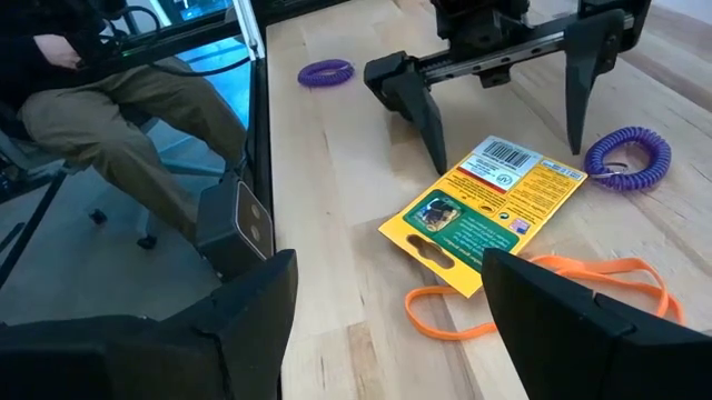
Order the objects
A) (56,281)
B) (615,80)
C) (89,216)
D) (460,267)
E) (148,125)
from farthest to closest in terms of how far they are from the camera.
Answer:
(89,216)
(56,281)
(148,125)
(615,80)
(460,267)

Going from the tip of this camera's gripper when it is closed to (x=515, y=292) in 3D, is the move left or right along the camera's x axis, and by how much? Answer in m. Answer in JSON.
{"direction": "right", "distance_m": 0.026}

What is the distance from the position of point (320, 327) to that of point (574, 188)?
0.572 feet

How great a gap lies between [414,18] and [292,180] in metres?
0.289

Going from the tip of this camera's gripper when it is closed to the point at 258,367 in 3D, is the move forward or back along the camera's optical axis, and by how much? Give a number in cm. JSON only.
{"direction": "back", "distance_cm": 3.5}

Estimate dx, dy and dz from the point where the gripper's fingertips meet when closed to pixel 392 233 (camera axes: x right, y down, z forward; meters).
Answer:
(0.007, 0.004, 0.118)

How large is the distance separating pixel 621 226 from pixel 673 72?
170 millimetres

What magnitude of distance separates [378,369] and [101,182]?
7.106ft

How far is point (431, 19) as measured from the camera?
17.11 inches

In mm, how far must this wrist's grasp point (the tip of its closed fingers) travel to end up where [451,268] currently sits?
103

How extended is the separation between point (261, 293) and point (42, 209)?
7.715 ft

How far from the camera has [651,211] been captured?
0.674ft

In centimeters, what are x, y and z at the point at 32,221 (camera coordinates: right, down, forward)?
(-162.8, 11.3, 173.6)

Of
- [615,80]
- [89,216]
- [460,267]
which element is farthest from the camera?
[89,216]

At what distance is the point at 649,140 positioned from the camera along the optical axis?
0.231 meters

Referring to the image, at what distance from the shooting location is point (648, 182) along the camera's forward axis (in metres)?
0.215

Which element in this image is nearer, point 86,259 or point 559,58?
point 559,58

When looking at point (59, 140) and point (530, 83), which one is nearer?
point (530, 83)

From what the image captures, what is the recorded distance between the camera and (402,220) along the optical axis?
0.231m

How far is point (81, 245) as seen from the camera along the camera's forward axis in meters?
1.553

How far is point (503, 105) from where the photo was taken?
29.7 cm

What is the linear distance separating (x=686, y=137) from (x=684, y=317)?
0.443ft

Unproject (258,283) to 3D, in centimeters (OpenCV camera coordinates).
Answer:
(-2.3, 1.9, 7.9)

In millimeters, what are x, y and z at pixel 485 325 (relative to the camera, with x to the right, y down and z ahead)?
(62, 64, 181)

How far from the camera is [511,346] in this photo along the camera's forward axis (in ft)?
0.294

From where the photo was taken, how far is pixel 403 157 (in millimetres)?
281

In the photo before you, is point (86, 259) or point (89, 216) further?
point (89, 216)
